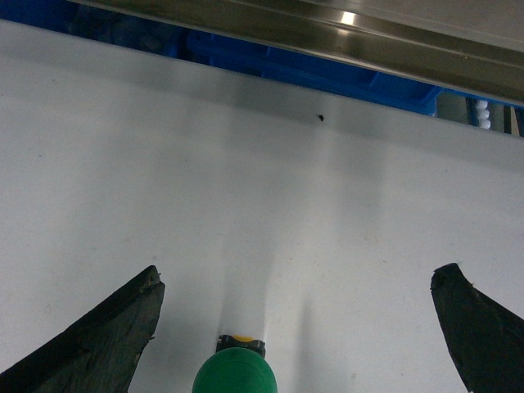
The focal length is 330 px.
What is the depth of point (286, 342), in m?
0.219
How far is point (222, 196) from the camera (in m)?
0.247
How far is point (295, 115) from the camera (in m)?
0.272
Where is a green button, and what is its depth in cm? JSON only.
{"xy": [234, 371], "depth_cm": 14.5}
